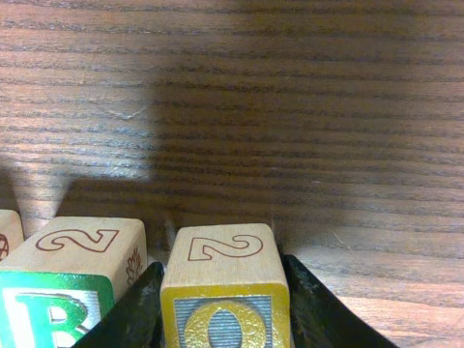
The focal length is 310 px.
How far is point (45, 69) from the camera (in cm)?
8.7
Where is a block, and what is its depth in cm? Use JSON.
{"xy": [224, 286], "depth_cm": 7.2}
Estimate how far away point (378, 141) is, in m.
0.090
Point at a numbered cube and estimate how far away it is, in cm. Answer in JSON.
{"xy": [59, 281], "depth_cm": 7.2}
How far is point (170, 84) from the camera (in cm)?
8.7
